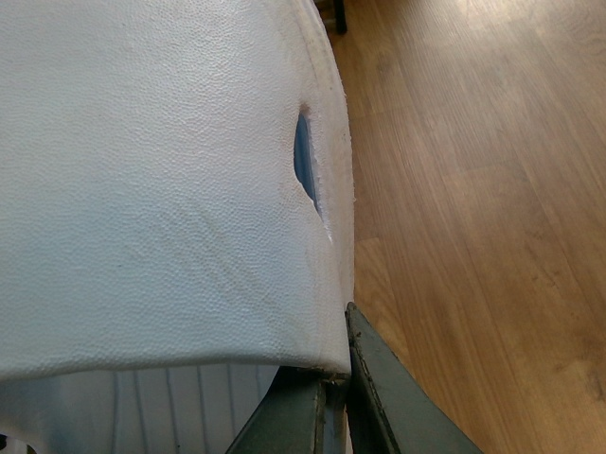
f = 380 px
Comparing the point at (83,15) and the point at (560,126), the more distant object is the point at (560,126).
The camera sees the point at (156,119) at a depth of 2.6 in.
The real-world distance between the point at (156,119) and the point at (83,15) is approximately 1.1 in.
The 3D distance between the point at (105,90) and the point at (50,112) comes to 0.4 in.
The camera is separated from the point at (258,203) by 2.7 in.
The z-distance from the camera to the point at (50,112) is 2.6 in.
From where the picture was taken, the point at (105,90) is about 2.7 in away.
